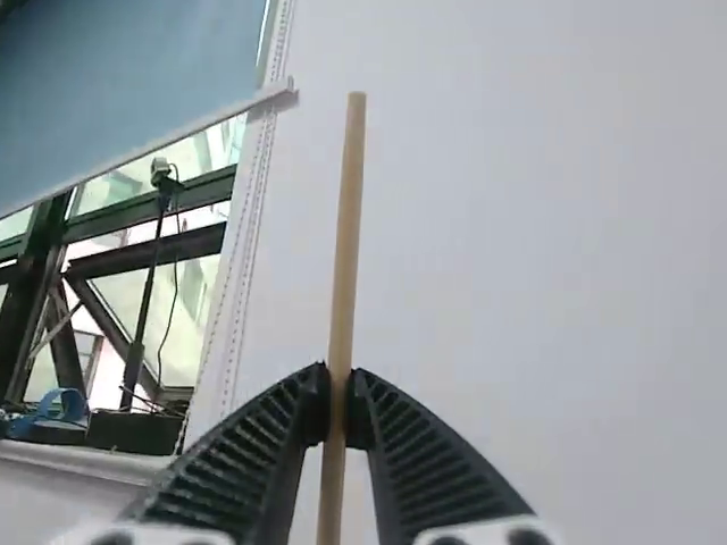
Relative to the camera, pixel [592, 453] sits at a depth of 15 in.
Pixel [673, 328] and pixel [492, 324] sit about 5 in from each other.
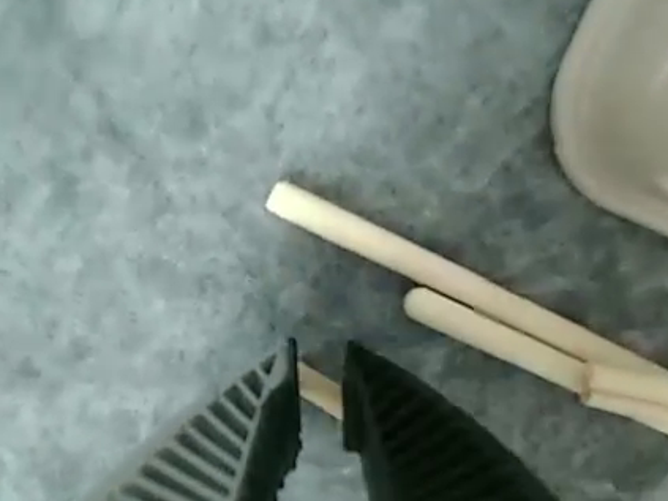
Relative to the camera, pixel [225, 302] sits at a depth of 5 in.
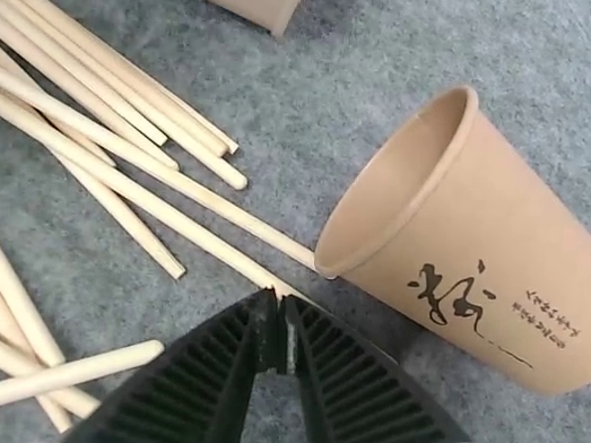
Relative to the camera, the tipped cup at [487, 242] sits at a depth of 5 in.
